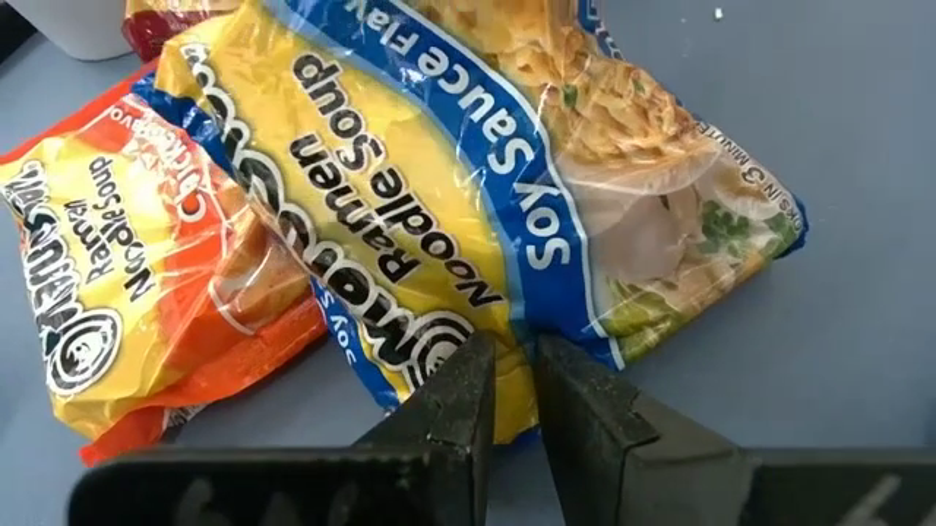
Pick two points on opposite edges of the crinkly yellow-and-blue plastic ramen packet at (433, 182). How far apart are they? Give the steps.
Real span: about 8.0 cm
Edges: (313, 274), (612, 46)
Apparent span = sqrt((612 - 313)^2 + (274 - 46)^2) = 376 px
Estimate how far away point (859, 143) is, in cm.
13.1
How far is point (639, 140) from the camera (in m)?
0.098
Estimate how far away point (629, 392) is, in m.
0.074
